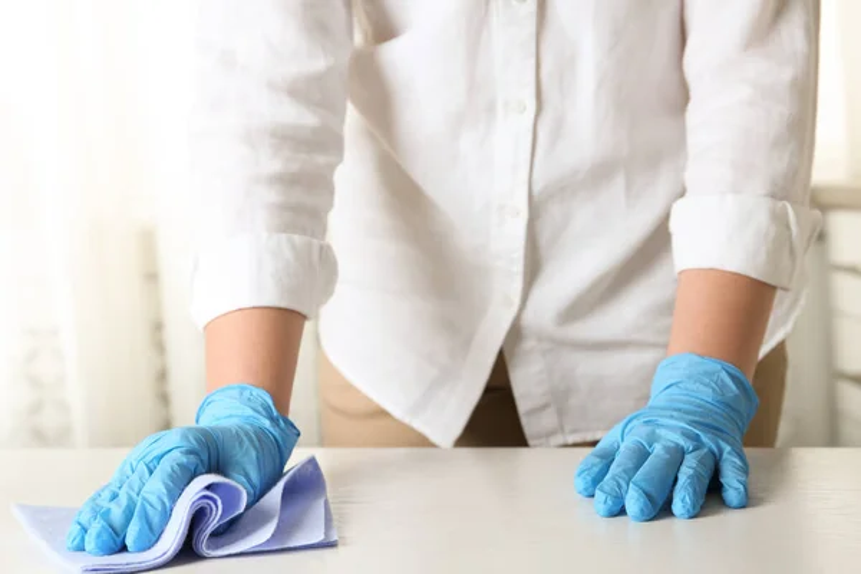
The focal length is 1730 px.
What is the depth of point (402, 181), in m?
1.516
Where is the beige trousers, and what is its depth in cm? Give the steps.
Position in the image: (501, 408)
Edge pixels: (320, 416), (781, 399)
Span in pixels = sqrt((781 - 320)^2 + (416 - 399)^2) = 461 px
True span ≈ 41.1 cm
Depth = focal length * true span / span in pixels = 1730 * 41.1 / 461 = 154.2 cm
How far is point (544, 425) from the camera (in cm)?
149.4
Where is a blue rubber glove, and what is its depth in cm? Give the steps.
Position in the image: (178, 459)
Edge pixels: (66, 543), (279, 413)
Span in pixels = sqrt((279 - 66)^2 + (543 - 413)^2) = 250 px
True span ≈ 17.3 cm
Depth = focal length * true span / span in pixels = 1730 * 17.3 / 250 = 119.7 cm
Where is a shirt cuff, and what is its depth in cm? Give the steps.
Position in the image: (744, 236)
Edge pixels: (670, 228), (810, 243)
Span in pixels = sqrt((810 - 670)^2 + (243 - 228)^2) = 141 px
True span ≈ 11.1 cm
Depth = focal length * true span / span in pixels = 1730 * 11.1 / 141 = 136.2 cm
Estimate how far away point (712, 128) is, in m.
1.406
